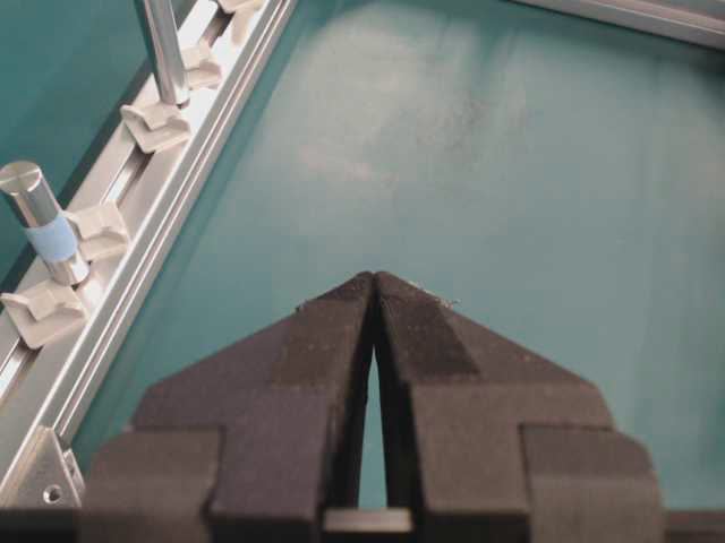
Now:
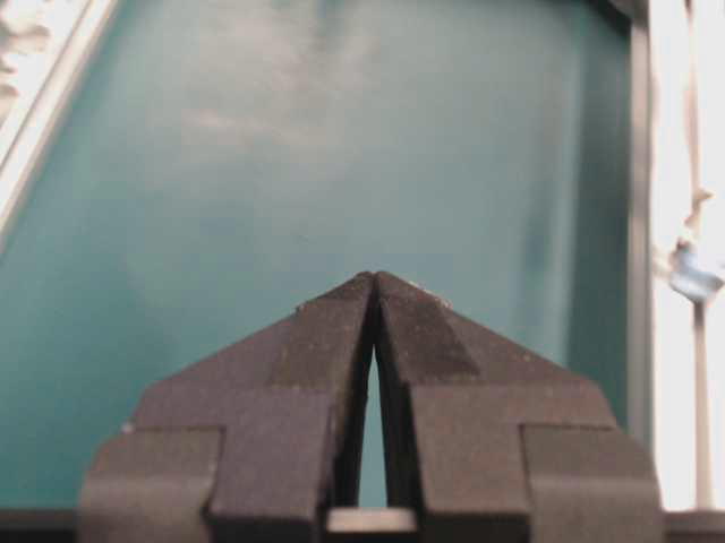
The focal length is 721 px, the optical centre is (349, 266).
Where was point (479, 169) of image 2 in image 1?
[641, 246]
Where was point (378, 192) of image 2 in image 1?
[536, 261]
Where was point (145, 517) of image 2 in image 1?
on the gripper
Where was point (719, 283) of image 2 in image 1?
out of view
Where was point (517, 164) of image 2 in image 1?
[680, 245]
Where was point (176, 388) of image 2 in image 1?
on the gripper
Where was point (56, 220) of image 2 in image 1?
[208, 258]
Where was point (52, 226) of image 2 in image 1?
[205, 264]
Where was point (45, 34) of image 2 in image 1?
[219, 72]
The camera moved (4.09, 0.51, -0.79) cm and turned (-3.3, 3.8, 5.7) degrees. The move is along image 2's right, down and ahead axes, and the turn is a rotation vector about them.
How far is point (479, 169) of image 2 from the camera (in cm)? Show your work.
Match in image 1: (641, 246)
Lens distortion: small
Without the rotation = (641, 246) rotated by (3.3, -3.8, -5.7) degrees = (583, 179)
Disparity in x = 583 - 479 = 104 px
Pixels from centre = 583 - 349 = 234 px
Depth = (focal length · move right - pixels from centre · move ahead) / disparity = (721 · 4.09 - 234 · (-0.79)) / 104 = (2948.89 - (-184.86)) / 104 = 3133.75 / 104 = 30.1 cm
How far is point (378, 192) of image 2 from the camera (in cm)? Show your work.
Match in image 1: (536, 261)
Lens distortion: small
Without the rotation = (536, 261) rotated by (3.3, -3.8, -5.7) degrees = (483, 204)
Disparity in x = 483 - 378 = 105 px
Pixels from centre = 483 - 349 = 134 px
Depth = (focal length · move right - pixels from centre · move ahead) / disparity = (721 · 4.09 - 134 · (-0.79)) / 105 = (2948.89 - (-105.86)) / 105 = 3054.75 / 105 = 29.1 cm
